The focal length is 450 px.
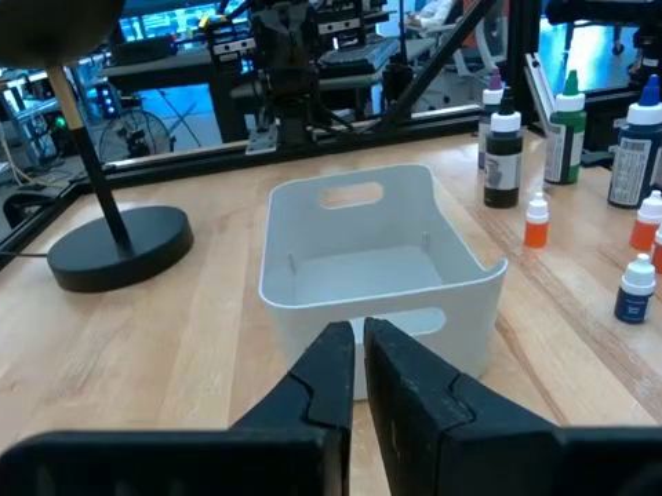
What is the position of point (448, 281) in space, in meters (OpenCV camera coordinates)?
(0.092, 0.027, 0.353)

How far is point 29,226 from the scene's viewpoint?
0.58 metres

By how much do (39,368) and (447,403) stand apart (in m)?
0.38

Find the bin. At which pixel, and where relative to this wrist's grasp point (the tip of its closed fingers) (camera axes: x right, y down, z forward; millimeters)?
(378, 269), offset (36, -1, 291)

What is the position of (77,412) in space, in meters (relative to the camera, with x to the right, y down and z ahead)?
(-0.172, 0.112, 0.294)

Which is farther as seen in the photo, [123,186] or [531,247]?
[123,186]

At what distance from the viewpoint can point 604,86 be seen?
77.5 cm

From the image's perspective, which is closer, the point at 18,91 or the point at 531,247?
the point at 531,247

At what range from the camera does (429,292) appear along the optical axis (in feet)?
0.79

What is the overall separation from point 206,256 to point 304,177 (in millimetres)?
234

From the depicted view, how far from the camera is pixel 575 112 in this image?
471 millimetres

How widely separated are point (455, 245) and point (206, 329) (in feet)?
0.68

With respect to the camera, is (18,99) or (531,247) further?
(18,99)

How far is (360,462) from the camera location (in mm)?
240

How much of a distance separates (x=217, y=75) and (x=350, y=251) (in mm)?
833

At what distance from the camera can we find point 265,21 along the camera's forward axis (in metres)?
0.51

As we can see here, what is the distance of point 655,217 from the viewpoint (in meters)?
0.36

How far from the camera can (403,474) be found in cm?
7.7
